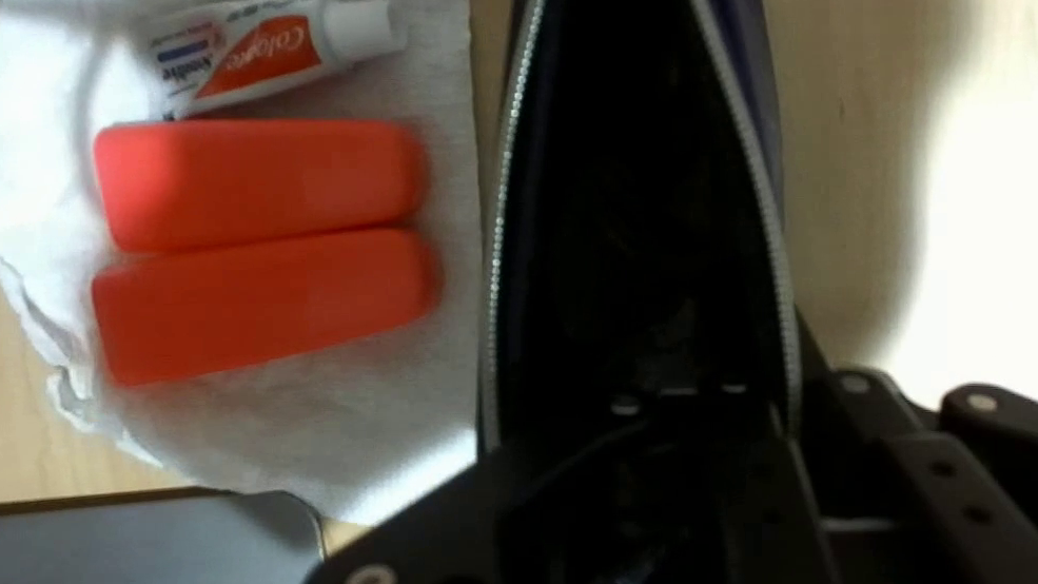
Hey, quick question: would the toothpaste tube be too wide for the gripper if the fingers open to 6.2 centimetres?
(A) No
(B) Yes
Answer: (A) No
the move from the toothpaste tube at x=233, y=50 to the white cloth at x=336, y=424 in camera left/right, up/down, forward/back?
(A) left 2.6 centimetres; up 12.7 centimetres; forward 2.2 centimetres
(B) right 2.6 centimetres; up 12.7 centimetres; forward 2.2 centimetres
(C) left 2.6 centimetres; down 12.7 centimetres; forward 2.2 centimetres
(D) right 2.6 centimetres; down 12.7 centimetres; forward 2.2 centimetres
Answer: (D) right 2.6 centimetres; down 12.7 centimetres; forward 2.2 centimetres
